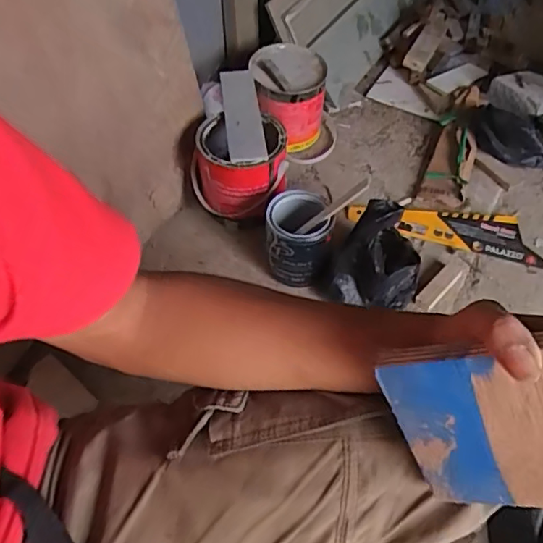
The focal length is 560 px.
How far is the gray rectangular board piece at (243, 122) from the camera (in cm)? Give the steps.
Opposite edges: (237, 70), (249, 162)
Actual span ≈ 16.2 cm
Span in pixels = √((249 − 237)² + (162 − 70)²) = 93 px
Depth = focal length × actual span / span in pixels = 560 × 16.2 / 93 = 97.5 cm
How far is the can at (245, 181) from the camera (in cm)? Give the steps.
Opposite edges: (222, 112), (222, 218)
Actual span ≈ 18.4 cm
Span in pixels = 218 − 112 = 106 px
Depth = focal length × actual span / span in pixels = 560 × 18.4 / 106 = 97.2 cm
